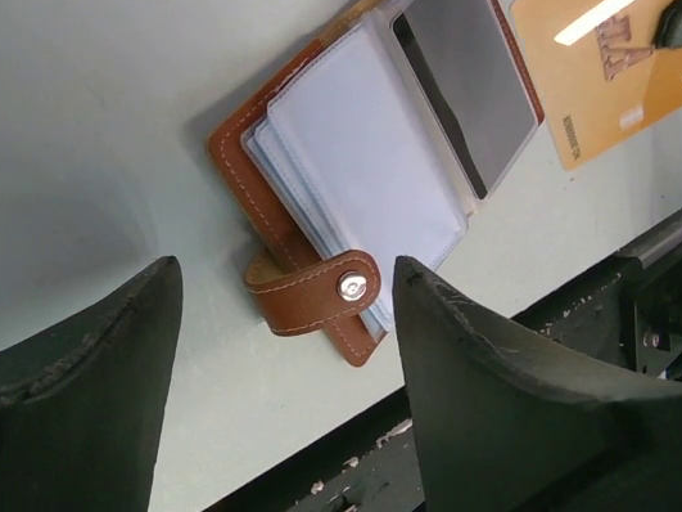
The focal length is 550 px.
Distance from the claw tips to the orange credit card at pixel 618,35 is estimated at 12 cm.
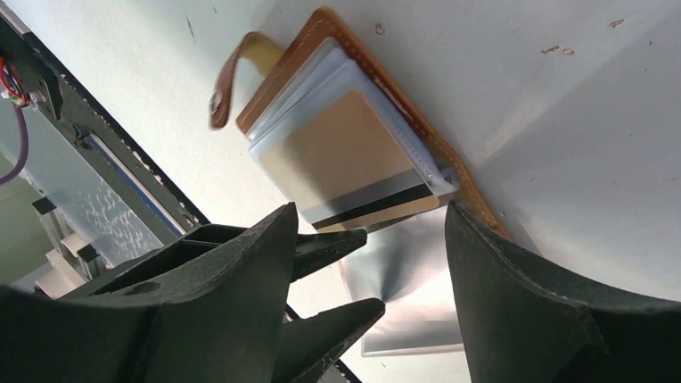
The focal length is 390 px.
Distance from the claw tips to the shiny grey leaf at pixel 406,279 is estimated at 7 cm.
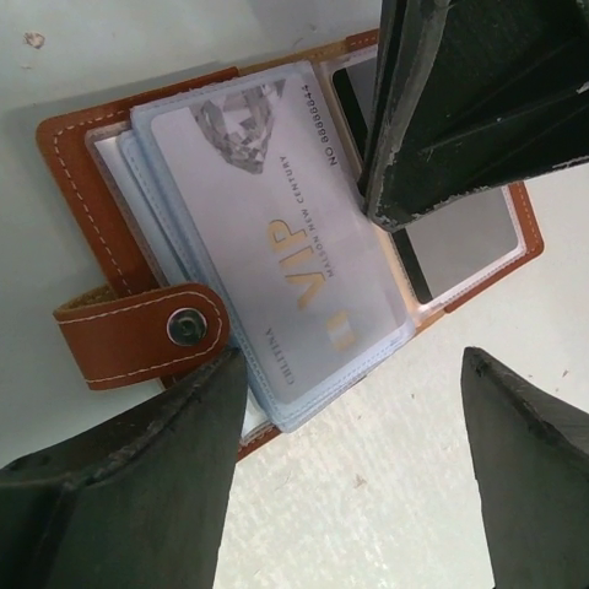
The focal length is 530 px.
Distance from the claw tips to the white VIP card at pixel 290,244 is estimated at 4 cm.
